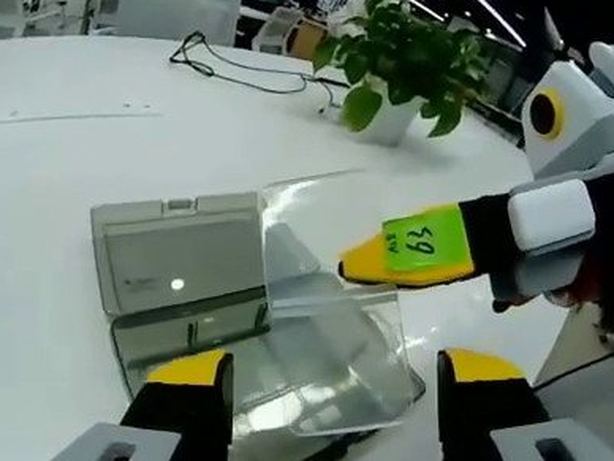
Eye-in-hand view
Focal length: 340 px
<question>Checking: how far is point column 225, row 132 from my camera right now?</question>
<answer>About 48.7 cm.</answer>
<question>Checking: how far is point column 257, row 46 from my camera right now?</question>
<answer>About 263.1 cm.</answer>
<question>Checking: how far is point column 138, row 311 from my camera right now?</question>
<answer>About 17.7 cm.</answer>
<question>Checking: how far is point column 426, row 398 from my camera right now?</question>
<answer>About 23.6 cm.</answer>
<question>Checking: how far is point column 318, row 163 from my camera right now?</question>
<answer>About 50.2 cm.</answer>
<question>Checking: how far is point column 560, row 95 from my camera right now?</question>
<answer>About 12.4 cm.</answer>
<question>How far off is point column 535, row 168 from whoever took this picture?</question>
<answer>Approximately 15.8 cm.</answer>
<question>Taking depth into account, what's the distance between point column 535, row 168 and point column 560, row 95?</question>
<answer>Best guess: 4.8 cm.</answer>
